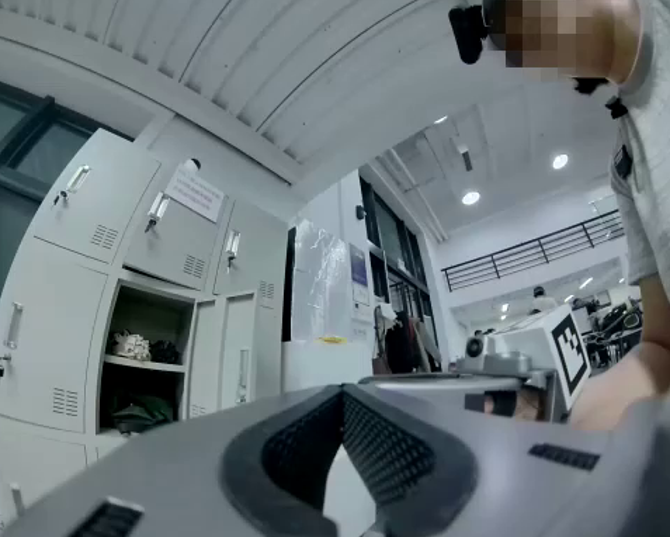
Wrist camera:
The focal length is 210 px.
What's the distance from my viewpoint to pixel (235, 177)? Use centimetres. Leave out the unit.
134.3

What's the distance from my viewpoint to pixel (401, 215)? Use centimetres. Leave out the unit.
458.5

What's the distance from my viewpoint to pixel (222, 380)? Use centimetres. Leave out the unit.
44.2

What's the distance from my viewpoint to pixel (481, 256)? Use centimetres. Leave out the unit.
463.1

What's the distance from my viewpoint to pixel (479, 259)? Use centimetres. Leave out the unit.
464.9

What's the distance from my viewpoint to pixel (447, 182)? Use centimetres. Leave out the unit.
412.0

